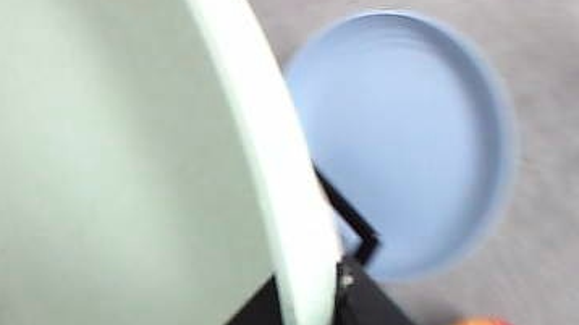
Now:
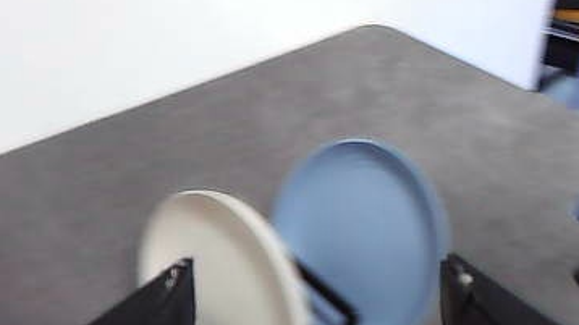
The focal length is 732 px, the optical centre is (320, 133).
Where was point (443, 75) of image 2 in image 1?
out of view
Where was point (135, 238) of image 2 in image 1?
hidden
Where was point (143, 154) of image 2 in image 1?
out of view
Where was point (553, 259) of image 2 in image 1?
out of view
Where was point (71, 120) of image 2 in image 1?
out of view
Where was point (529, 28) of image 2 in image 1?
out of view
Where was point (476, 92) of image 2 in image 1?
out of view
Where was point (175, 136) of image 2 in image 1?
out of view
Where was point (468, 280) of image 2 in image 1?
on the gripper
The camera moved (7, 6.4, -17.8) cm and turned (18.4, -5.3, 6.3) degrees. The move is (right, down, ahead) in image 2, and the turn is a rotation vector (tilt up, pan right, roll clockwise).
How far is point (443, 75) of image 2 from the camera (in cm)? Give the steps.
Same point in image 1: out of view, so can't triangulate
Estimated depth ≈ 113.9 cm
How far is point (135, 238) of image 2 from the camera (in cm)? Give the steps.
Same point in image 1: hidden, so can't triangulate
Estimated depth ≈ 80.8 cm
